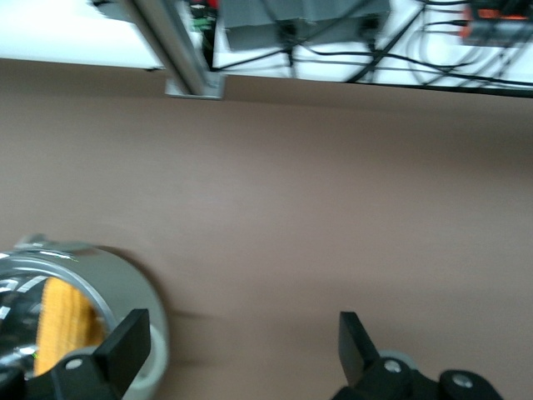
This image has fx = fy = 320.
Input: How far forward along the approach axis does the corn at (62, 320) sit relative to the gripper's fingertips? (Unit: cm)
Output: 16.1
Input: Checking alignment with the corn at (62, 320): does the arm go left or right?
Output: left
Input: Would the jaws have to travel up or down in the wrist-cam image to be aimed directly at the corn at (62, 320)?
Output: down
